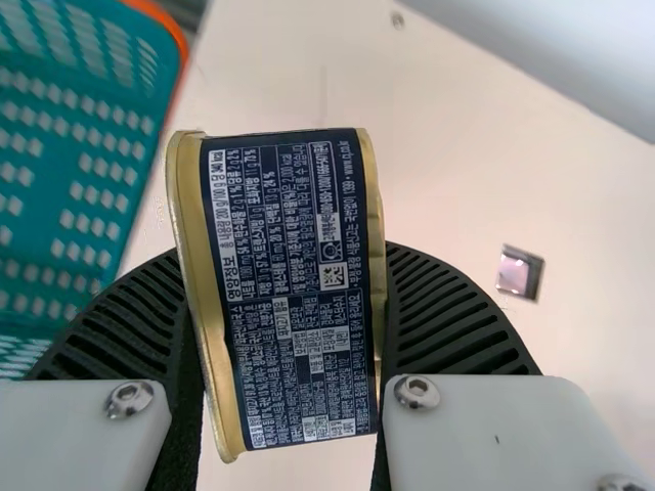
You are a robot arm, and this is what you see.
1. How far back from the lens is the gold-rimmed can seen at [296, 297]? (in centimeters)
9.7 cm
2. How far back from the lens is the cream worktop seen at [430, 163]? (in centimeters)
40.8 cm
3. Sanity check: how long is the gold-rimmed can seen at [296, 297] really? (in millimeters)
81 mm
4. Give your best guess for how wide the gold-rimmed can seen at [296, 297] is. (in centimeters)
4.8 cm
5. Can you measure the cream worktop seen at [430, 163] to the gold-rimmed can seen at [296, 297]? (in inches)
13.5 in
